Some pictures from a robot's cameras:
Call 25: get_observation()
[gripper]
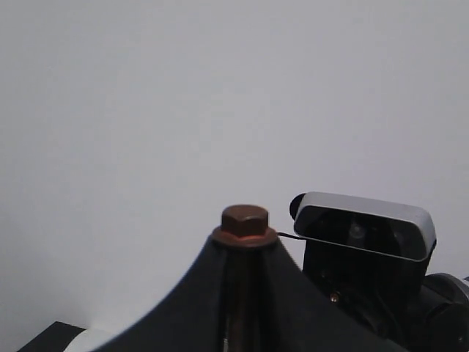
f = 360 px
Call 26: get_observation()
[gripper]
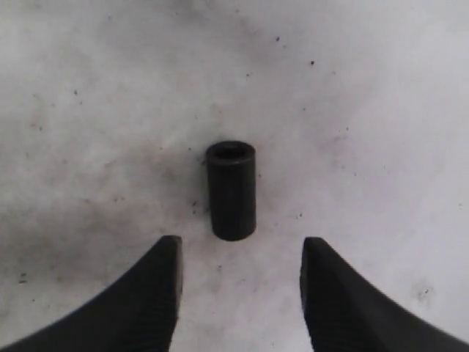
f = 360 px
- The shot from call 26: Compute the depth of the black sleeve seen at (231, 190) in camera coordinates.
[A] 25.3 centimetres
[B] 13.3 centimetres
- B
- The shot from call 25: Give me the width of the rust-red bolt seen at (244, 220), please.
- 1.4 centimetres
